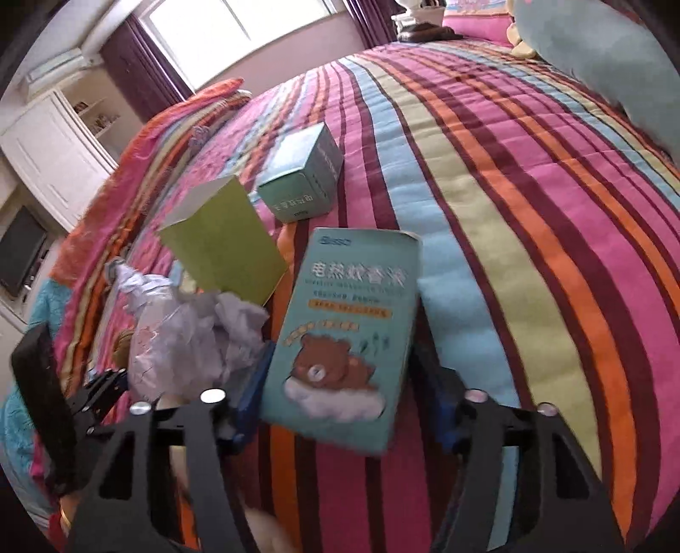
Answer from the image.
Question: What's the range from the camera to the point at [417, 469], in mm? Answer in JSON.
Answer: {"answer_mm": 90}

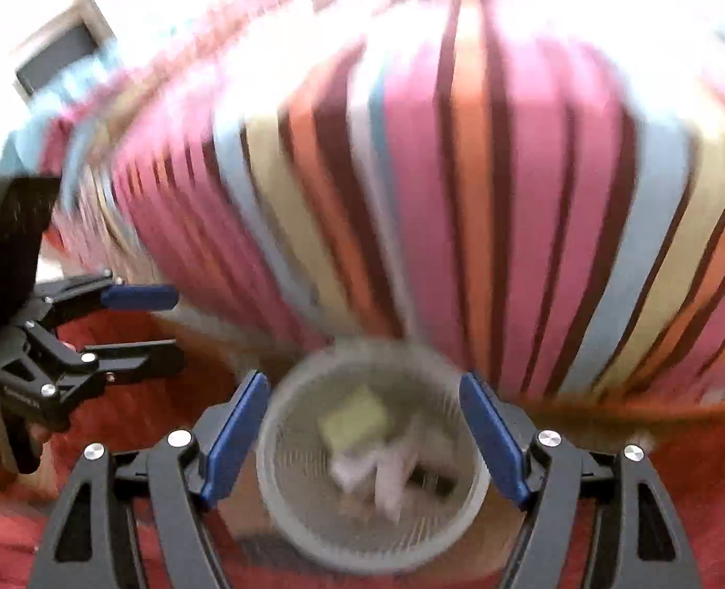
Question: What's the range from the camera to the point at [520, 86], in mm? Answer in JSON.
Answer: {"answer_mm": 117}

